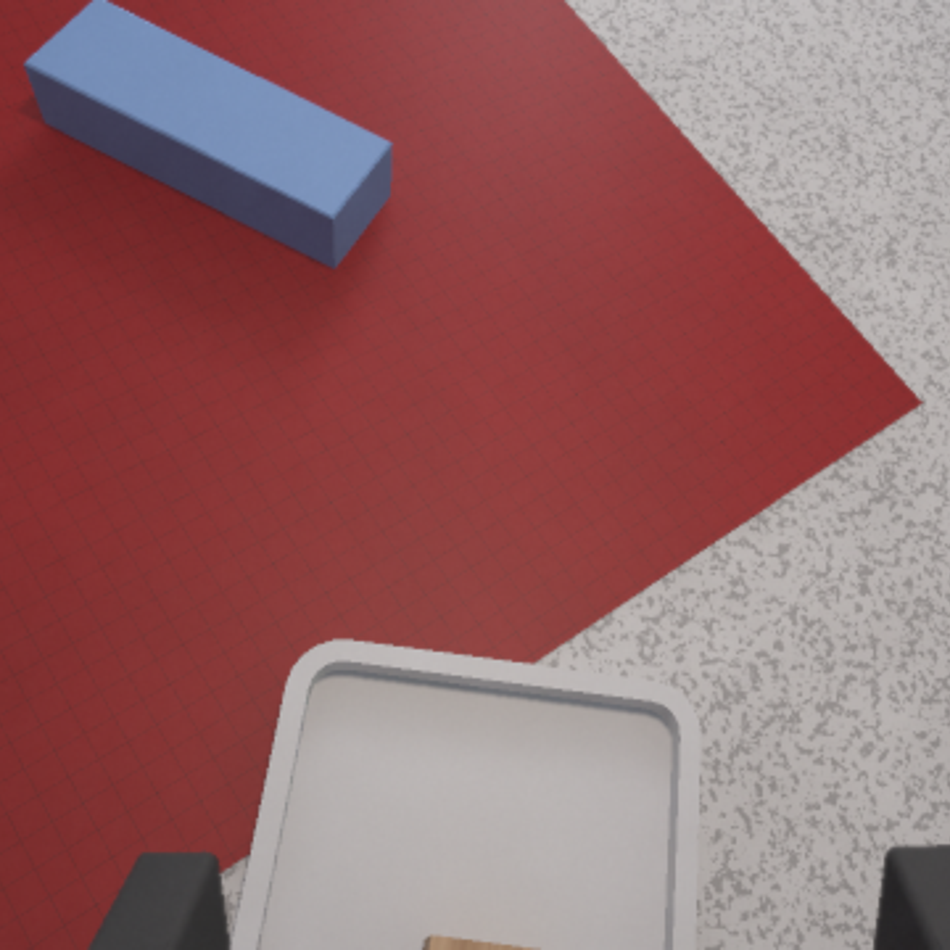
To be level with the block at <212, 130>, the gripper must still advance 0.303m.
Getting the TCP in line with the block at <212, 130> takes 0.123m to the left and 0.080m up.
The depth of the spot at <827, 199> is 0.462m.
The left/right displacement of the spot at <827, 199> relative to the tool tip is 0.123m to the right.
